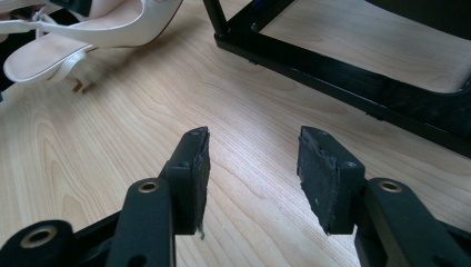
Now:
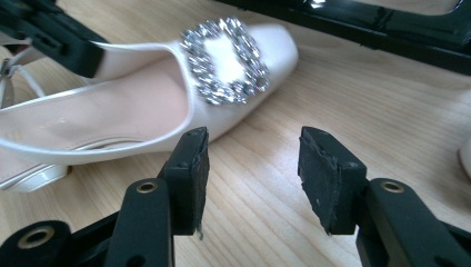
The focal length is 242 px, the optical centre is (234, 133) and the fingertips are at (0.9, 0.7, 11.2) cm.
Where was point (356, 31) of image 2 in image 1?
[361, 100]
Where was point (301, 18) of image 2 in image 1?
[307, 79]
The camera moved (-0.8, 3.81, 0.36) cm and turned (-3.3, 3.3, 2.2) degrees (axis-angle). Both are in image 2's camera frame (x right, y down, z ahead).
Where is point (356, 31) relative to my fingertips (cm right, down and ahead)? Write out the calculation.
Match in image 1: (361, 100)
Lens distortion: small
Without the rotation = (361, 100) rotated by (3.3, -3.3, -2.2) degrees = (343, 82)
Disparity in y = 82 − 31 = 51 px
Pixels from centre = 82 − 133 = -51 px
Depth = (focal length × move down − pixels from centre × move ahead) / disparity = (242 × 3.81 − (-51) × 0.36) / 51 = (922.02 − (-18.36)) / 51 = 940.38 / 51 = 18.4 cm
Right of the camera = (x − centre x) × depth / focal length = (356 − 234) × 18.4 / 242 = 9.3 cm
Down from the camera = (y − centre y) × depth / focal length = (31 − 133) × 18.4 / 242 = -7.8 cm
From the fingertips = (right, down, depth) − fingertips = (9.3, -7.8, 18.4) − (0.9, 0.7, 11.2) = (8.4, -8.5, 7.2) cm
Would the fingertips close on that exact spot? no
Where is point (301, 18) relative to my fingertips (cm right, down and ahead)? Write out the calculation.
Match in image 1: (307, 79)
Lens distortion: small
Without the rotation = (307, 79) rotated by (3.3, -3.3, -2.2) degrees = (291, 63)
Disparity in y = 63 − 18 = 45 px
Pixels from centre = 63 − 133 = -70 px
Depth = (focal length × move down − pixels from centre × move ahead) / disparity = (242 × 3.81 − (-70) × 0.36) / 45 = (922.02 − (-25.2)) / 45 = 947.22 / 45 = 21.0 cm
Right of the camera = (x − centre x) × depth / focal length = (301 − 234) × 21.0 / 242 = 5.8 cm
Down from the camera = (y − centre y) × depth / focal length = (18 − 133) × 21.0 / 242 = -10.0 cm
From the fingertips = (right, down, depth) − fingertips = (5.8, -10.0, 21.0) − (0.9, 0.7, 11.2) = (4.9, -10.7, 9.8) cm
Would the fingertips close on that exact spot? no
